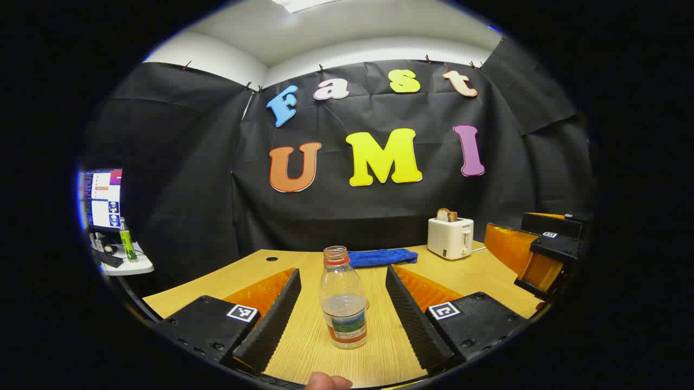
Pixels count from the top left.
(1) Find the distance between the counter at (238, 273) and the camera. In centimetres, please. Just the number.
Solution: 46
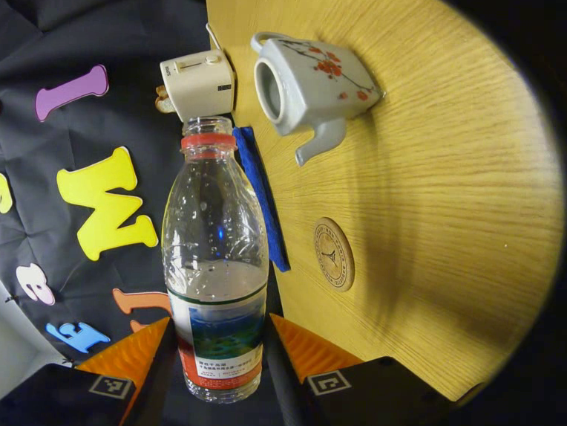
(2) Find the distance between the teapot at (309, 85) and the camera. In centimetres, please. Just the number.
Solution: 11
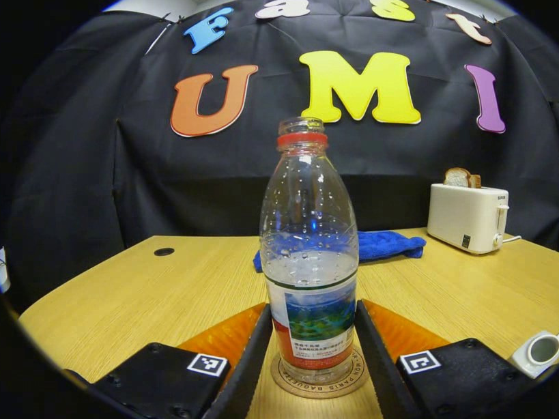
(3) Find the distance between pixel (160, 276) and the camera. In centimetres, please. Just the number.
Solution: 35
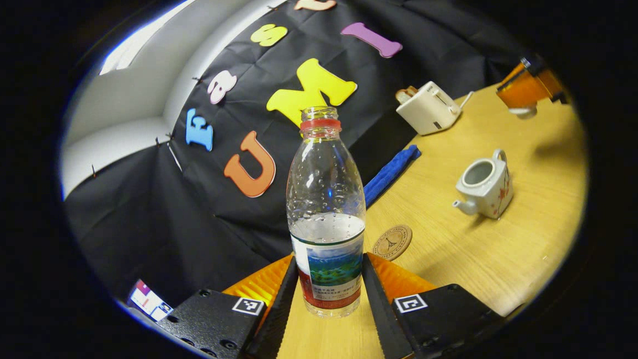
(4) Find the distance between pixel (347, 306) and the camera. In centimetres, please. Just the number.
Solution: 11
